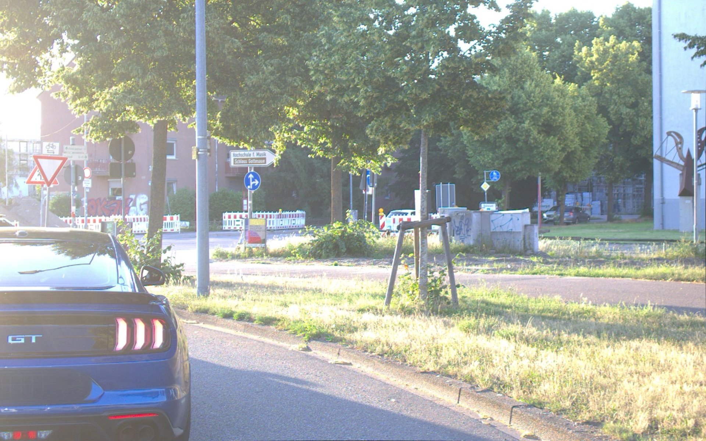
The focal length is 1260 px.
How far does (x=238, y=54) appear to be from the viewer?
2155cm

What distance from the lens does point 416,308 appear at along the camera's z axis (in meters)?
16.3

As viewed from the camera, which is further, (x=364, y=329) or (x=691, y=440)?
(x=364, y=329)

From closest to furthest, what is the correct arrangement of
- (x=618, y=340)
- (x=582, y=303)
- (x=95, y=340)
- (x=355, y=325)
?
(x=95, y=340)
(x=618, y=340)
(x=355, y=325)
(x=582, y=303)

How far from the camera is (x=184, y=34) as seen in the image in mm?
21204

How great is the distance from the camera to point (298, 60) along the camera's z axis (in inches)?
903

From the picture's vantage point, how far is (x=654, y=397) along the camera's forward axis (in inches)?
381

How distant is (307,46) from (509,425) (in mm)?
15288

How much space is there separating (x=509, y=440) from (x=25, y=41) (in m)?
16.2

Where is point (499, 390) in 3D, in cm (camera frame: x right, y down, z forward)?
(121, 141, 1021)

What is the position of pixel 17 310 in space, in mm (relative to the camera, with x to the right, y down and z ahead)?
(-1782, 502, 6745)

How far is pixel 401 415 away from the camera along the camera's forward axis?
9.69 m

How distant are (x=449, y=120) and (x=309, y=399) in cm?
593

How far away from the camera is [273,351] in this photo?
1426 cm

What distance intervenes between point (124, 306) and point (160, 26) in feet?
47.7

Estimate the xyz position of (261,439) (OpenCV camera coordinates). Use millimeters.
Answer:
(-608, 1523, 8628)

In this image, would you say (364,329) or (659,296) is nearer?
(364,329)

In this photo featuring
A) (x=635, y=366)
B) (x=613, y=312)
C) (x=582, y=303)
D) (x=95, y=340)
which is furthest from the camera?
(x=582, y=303)

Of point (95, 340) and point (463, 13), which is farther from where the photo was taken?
point (463, 13)

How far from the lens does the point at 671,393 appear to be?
9.90m

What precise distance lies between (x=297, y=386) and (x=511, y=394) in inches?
84.9

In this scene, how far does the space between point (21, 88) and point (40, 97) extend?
495 millimetres

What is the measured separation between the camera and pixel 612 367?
11.7m
